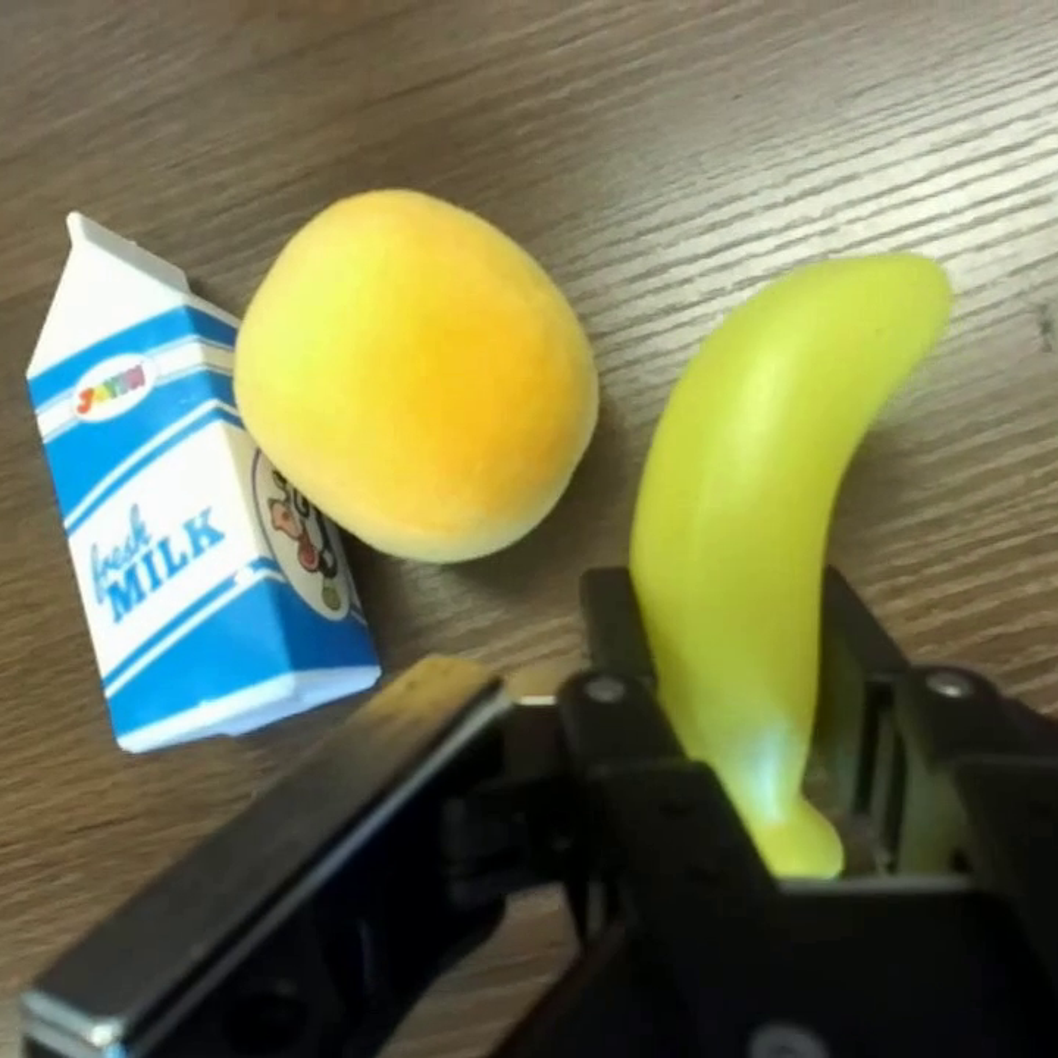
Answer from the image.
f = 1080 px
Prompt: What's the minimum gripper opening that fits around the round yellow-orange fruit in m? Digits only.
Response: 0.065

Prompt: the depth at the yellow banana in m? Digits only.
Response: 0.160

